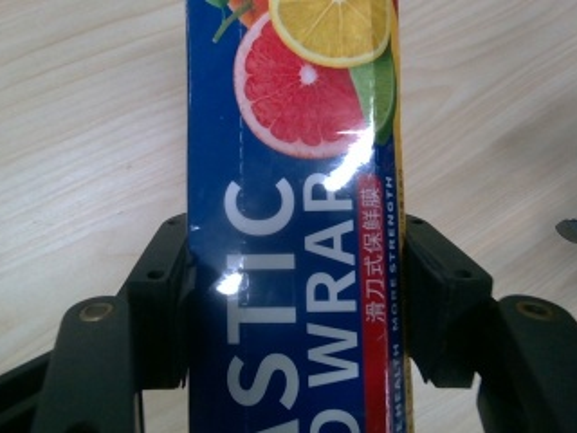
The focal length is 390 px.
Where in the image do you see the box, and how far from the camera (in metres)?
[296,136], 0.073 metres

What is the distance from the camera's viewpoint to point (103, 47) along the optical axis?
21.7 centimetres

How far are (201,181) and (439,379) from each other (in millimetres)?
56

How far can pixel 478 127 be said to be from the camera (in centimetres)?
29.7

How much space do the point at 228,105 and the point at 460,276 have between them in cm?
5.1

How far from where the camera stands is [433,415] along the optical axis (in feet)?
0.891

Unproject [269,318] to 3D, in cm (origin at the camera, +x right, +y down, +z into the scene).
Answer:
(-0.4, 1.8, 7.1)

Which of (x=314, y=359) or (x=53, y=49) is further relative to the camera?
(x=53, y=49)

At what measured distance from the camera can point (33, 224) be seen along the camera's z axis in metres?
0.201

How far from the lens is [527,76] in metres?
0.314

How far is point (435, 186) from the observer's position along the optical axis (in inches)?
11.12

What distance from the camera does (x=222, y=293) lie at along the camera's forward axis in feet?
0.233

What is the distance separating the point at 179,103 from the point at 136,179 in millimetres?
53

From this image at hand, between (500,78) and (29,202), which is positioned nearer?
(29,202)

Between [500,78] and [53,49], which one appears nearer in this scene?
[53,49]

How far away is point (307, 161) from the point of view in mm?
73

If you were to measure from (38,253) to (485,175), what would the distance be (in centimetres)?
29.9

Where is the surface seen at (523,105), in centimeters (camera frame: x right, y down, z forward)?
(17.7, -8.4, 31.1)
